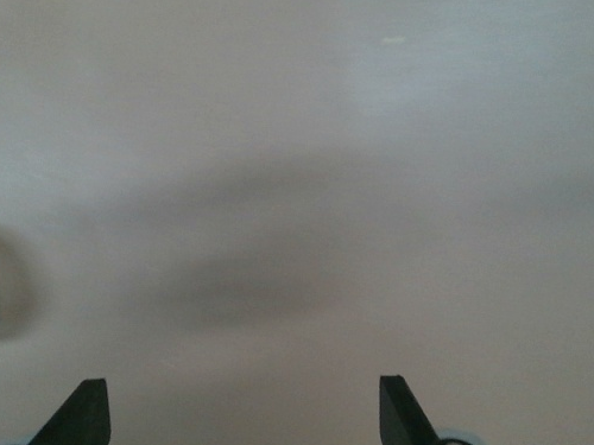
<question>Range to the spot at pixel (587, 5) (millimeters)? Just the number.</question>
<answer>326</answer>
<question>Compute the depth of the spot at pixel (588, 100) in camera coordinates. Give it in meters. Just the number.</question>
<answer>0.338</answer>
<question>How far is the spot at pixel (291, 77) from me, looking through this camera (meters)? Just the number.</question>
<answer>0.359</answer>
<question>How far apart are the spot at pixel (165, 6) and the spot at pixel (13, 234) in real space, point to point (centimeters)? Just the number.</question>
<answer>25.3</answer>
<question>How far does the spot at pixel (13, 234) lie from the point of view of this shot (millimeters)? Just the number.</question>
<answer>419</answer>
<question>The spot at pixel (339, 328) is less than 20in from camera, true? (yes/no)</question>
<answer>Yes.</answer>
